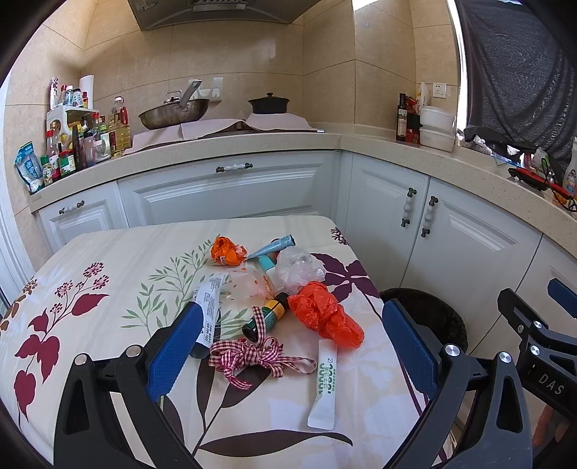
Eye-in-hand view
Prompt: The checked ribbon at 252,355 — depth (millimetres)? A rough figure will do.
Response: 183 millimeters

Prompt: how far is it the flowered tabletop at 108,259 to the spot at pixel 419,194
Give it in millimetres. A rough figure will do.
Response: 772 millimeters

Prompt: Please report the distance between the lens and the spot at pixel 289,141. Give it in millimetres. A rough figure will do.
Response: 681 millimeters

Prompt: How far is the checked ribbon at 252,355 from the spot at pixel 142,310 (millimetres)? A rough figure will do.
Response: 178 millimeters

Prompt: Estimate, in the real 3D scene, the distance from the spot at pixel 145,135 to the spot at pixel 203,377. Give it in millimetres. A rough figure will do.
Response: 825 millimeters

Prompt: Depth estimate for the spot at pixel 174,252, please. Give it in millimetres. A rough figure will do.
Response: 371 millimeters

Prompt: Who's closer to the camera, the flowered tabletop at 108,259 or the spot at pixel 336,188?
Response: the flowered tabletop at 108,259

Prompt: Which is nearer to the camera, would you say: the spot at pixel 419,194 or the spot at pixel 145,135?
Response: the spot at pixel 419,194

